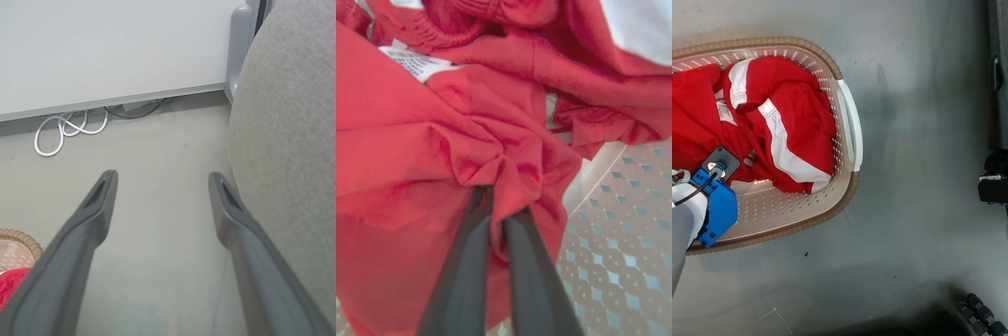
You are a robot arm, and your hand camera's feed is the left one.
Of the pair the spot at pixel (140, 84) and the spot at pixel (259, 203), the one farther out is the spot at pixel (140, 84).
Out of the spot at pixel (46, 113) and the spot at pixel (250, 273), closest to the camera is the spot at pixel (250, 273).
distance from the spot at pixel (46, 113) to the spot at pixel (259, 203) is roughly 54.4 centimeters
